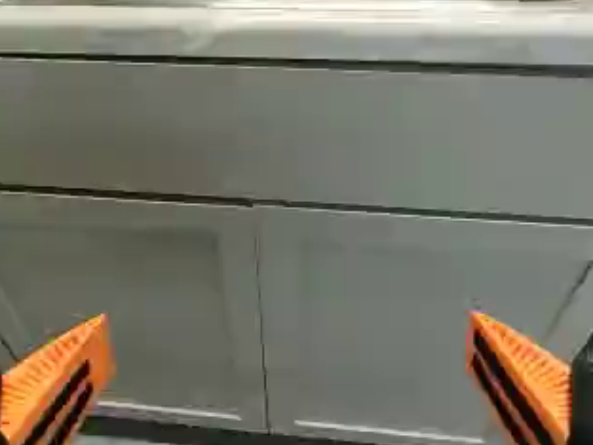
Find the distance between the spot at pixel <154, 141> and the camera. roughly 44.2 centimeters
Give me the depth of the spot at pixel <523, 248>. roughly 47.9 centimeters
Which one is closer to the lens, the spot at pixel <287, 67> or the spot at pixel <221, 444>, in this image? the spot at pixel <287, 67>
